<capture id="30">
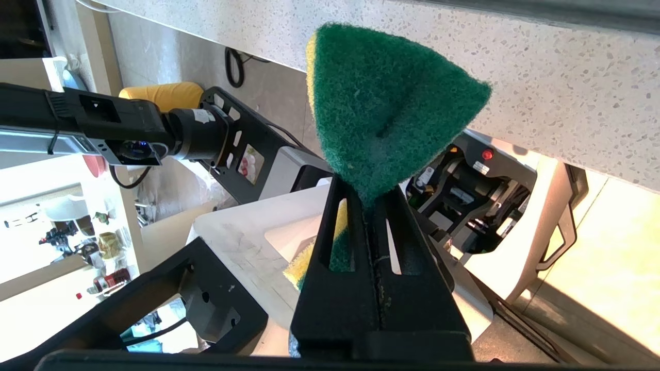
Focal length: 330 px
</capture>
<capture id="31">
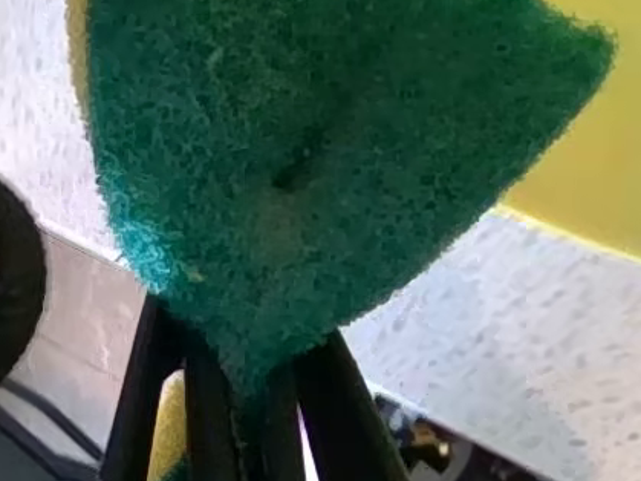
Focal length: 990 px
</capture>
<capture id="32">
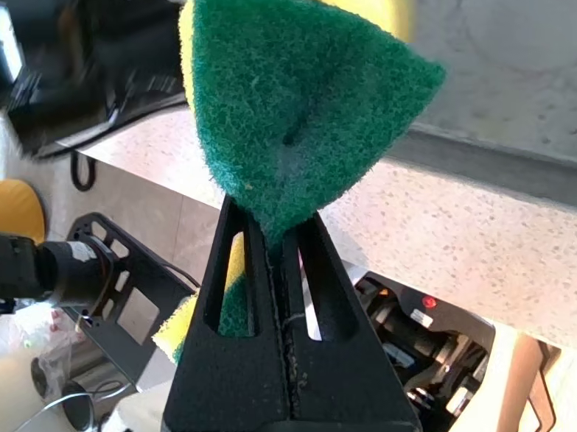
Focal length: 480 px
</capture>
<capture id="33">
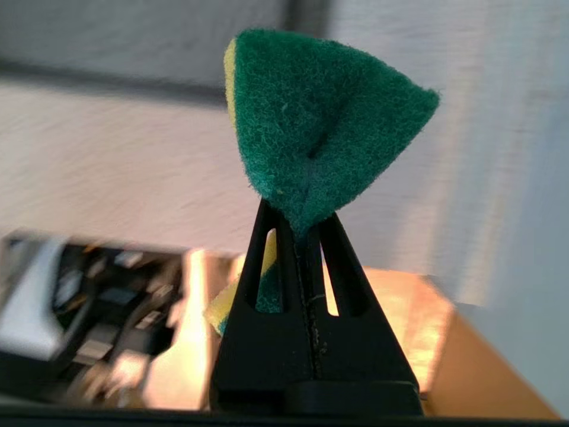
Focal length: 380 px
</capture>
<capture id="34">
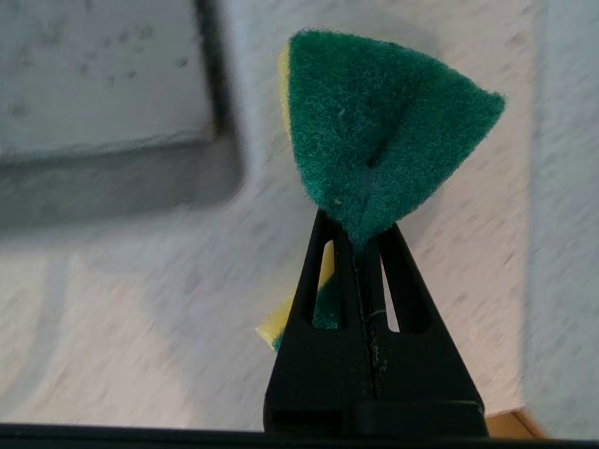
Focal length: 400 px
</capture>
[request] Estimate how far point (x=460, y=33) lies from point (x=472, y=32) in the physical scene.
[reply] 4 mm.
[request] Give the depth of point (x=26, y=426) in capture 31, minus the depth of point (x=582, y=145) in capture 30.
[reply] 175 mm.
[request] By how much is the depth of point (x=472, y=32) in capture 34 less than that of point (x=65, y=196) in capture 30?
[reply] 3286 mm.
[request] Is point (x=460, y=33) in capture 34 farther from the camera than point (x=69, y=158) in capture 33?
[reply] No.
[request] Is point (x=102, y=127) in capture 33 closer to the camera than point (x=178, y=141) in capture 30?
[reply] Yes.
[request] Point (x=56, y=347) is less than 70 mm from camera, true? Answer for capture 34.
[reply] No.
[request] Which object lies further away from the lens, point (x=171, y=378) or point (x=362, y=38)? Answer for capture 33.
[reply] Point (x=171, y=378).
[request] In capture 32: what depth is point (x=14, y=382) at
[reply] 1869 mm.
